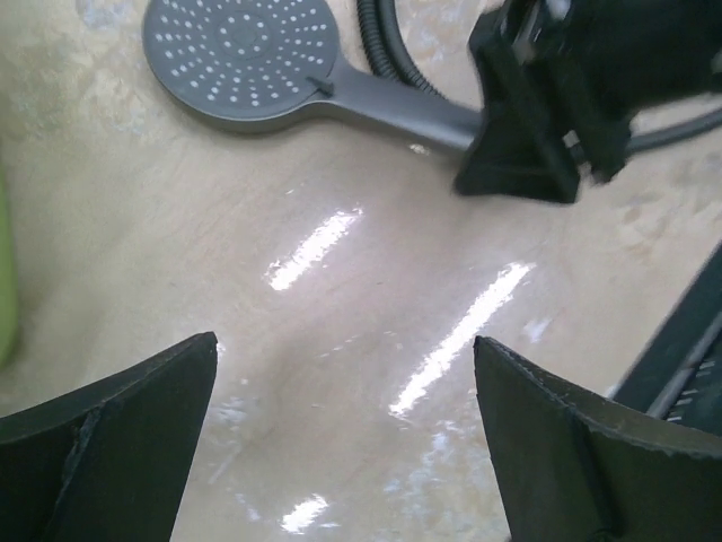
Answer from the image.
[request] Any idea how far point column 397, row 123 is from point column 257, row 422?
A: 20.0 cm B: 37.7 cm C: 10.6 cm
[reply] A
[request] Any idea how far point column 425, row 27 is from point column 705, row 480?
A: 34.2 cm B: 24.0 cm C: 16.9 cm
[reply] A
[request] Which one is deeper in the image, point column 331, row 76 or point column 425, row 27?
A: point column 331, row 76 B: point column 425, row 27
[reply] B
[request] Is point column 478, row 32 in front of point column 257, row 422, as seen from the camera?
A: No B: Yes
[reply] B
[request] How much is the distance from point column 331, row 76 to point column 469, row 475?
A: 13.1 cm B: 26.5 cm
[reply] B
[request] Let me know whether point column 469, row 475 is farther from the camera than 50 cm.
A: Yes B: No
[reply] B
